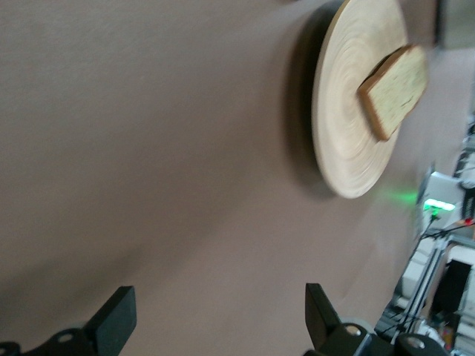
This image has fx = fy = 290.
Question: I need the approach-axis distance from the fingertips to the round light-wood plate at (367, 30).
Answer: 28.1 cm

Question: sideways + vertical offset from gripper axis to the round light-wood plate
Answer: Right: 19.7 cm and up: 26.2 cm

